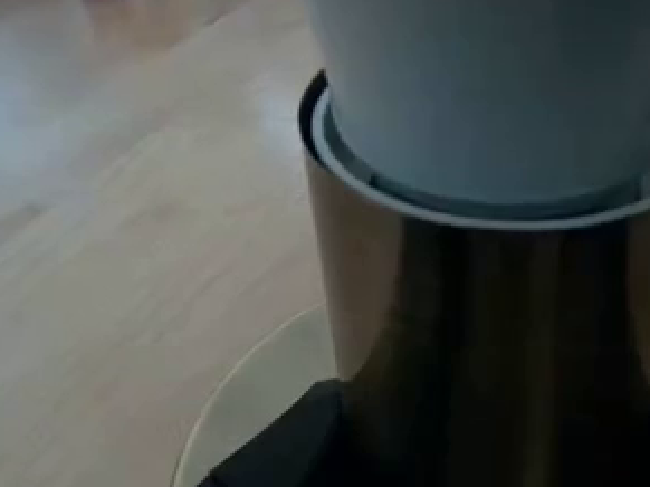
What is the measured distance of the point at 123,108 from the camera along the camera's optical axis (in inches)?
10.73

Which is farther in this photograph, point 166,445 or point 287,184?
point 287,184

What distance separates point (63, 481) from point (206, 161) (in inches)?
4.67

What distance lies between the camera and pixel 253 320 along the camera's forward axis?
0.542ft

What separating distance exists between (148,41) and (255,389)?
242mm

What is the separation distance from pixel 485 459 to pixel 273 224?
132mm

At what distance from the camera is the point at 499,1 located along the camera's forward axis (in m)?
0.046

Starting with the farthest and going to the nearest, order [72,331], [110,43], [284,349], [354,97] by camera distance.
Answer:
[110,43]
[72,331]
[284,349]
[354,97]

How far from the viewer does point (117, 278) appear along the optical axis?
18.6 centimetres

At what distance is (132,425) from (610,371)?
104mm

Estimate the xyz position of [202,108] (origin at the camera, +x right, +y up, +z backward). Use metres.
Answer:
(-0.042, 0.047, -0.265)

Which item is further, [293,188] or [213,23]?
[213,23]

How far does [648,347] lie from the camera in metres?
0.066

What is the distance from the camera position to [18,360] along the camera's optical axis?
6.46 inches

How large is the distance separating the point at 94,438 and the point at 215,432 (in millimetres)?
36

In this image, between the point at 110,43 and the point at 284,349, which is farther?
the point at 110,43

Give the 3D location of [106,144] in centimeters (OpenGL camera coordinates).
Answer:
(-7.0, 3.2, -24.9)

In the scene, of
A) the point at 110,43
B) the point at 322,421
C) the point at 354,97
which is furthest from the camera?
the point at 110,43

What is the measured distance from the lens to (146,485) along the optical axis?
0.130m

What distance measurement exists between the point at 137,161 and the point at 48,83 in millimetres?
89

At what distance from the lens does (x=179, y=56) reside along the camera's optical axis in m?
0.310

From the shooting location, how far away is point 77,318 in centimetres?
17.4

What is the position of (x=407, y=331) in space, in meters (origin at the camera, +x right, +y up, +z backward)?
(0.008, -0.008, -0.065)
